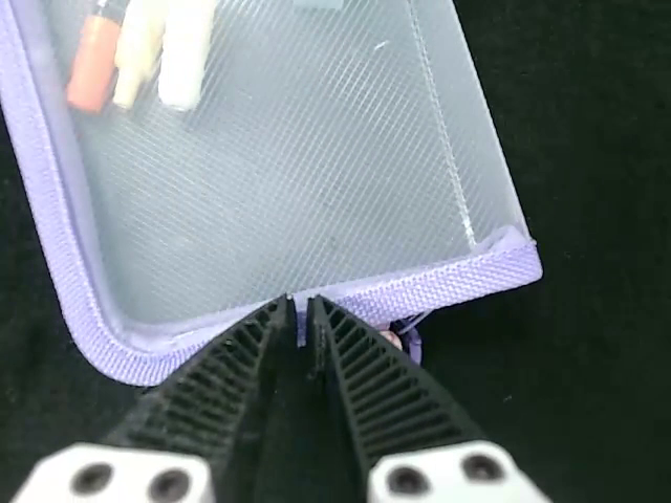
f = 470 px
<question>Depth to the point at 608,334, please.</question>
<answer>0.178 meters</answer>
<question>please estimate depth for the point at 491,31</question>
<answer>0.183 meters</answer>
<question>What distance separates the point at 528,423 from the camera?</question>
<answer>0.174 meters</answer>
<question>camera to the point at 93,428 distance pls</question>
<answer>0.162 meters</answer>
<question>please estimate depth for the point at 555,321</question>
<answer>0.177 meters</answer>
<question>Work out how far the point at 596,458 is from the camera's viewpoint.</question>
<answer>0.175 meters</answer>
